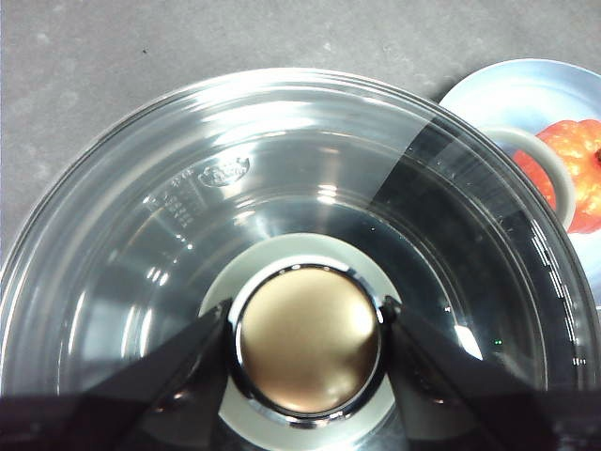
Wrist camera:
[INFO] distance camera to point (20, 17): 38 cm
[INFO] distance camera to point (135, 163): 17 cm
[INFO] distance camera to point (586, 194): 28 cm
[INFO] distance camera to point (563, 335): 18 cm
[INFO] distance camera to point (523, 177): 19 cm
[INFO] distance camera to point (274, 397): 12 cm
